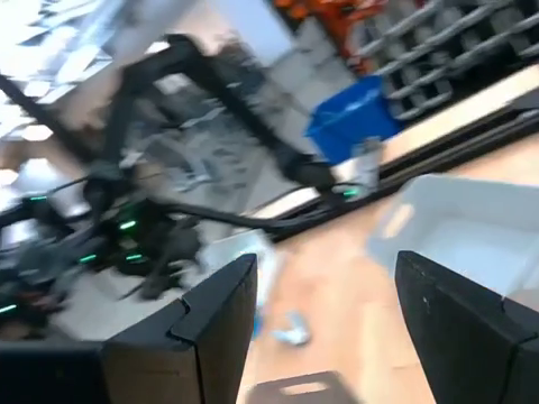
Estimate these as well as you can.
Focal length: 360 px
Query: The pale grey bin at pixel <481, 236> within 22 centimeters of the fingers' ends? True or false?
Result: false
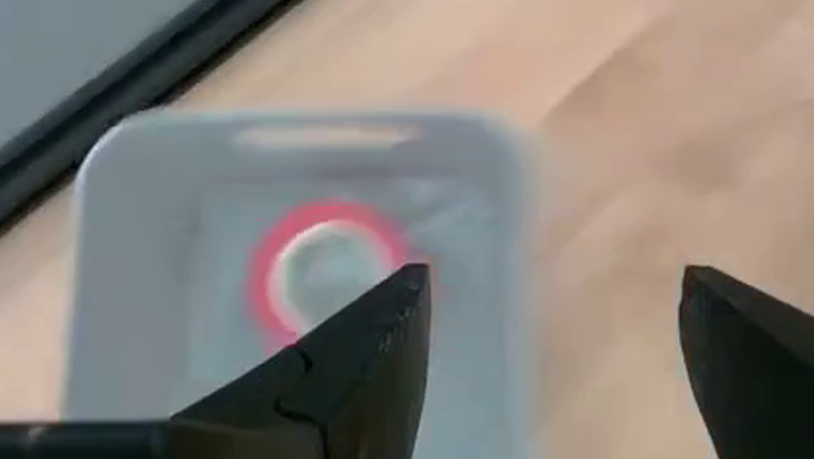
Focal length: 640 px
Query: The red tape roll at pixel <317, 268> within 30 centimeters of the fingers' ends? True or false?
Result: true
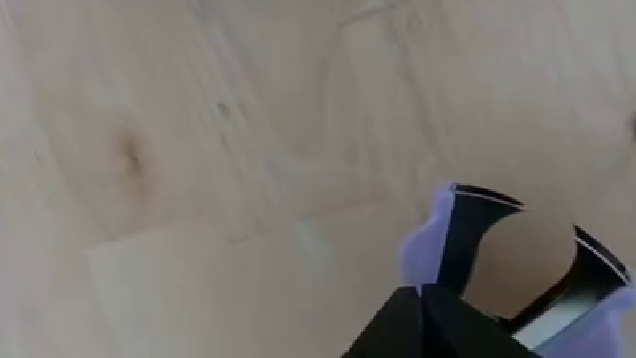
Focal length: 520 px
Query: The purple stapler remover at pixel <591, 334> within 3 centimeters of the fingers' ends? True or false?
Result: false
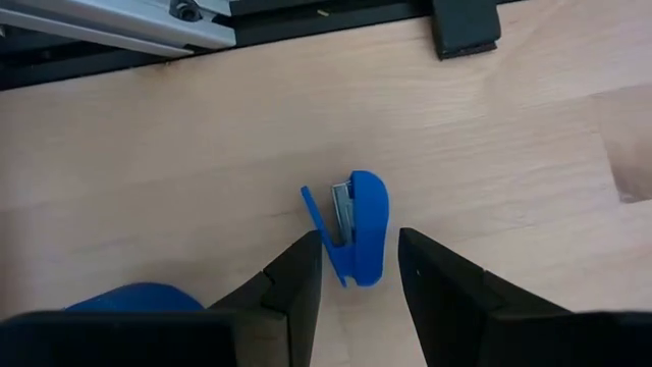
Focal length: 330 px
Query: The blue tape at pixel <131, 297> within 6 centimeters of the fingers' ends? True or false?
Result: false
